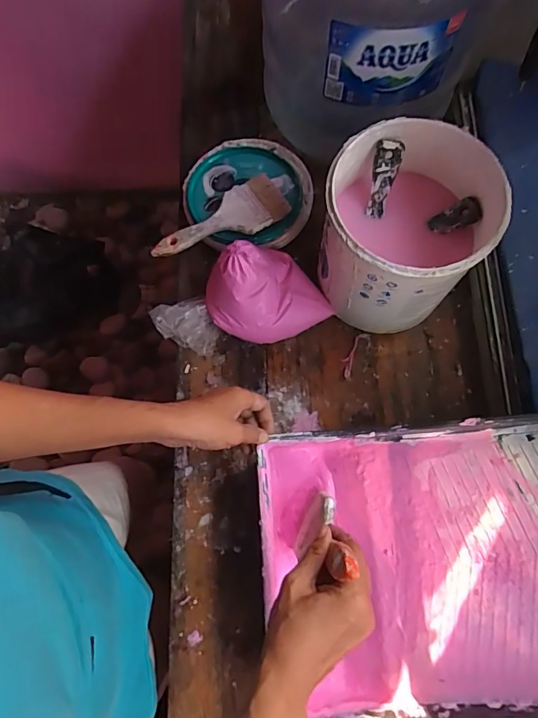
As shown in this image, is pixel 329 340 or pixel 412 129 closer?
pixel 412 129

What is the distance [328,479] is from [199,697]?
0.898 ft

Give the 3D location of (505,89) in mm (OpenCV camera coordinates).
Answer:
(327, -373, 633)

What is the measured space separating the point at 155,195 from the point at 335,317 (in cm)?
111.1

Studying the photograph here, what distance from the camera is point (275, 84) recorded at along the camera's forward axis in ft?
2.12

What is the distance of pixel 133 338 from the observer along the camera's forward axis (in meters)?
1.43

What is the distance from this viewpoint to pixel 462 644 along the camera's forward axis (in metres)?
0.46

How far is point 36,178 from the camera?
1.38m

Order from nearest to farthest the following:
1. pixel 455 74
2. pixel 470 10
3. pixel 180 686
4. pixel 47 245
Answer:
pixel 470 10, pixel 180 686, pixel 455 74, pixel 47 245

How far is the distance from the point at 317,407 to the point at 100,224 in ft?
4.00

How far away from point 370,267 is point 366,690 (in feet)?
1.43

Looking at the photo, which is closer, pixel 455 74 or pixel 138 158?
pixel 455 74

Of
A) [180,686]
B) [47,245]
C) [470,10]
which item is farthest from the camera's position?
[47,245]

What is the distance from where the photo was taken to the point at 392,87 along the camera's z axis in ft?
1.69

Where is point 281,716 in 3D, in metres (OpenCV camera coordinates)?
(0.009, 0.244, 0.311)

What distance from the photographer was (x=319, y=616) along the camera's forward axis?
344 millimetres

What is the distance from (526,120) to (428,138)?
247 millimetres

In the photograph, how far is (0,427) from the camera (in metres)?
0.34

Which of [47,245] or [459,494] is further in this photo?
[47,245]

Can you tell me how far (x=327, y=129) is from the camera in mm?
631

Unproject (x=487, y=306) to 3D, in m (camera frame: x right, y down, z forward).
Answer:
(0.275, -0.066, 0.575)

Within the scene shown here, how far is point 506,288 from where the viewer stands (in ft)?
1.85

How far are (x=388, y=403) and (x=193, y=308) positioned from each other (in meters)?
0.28
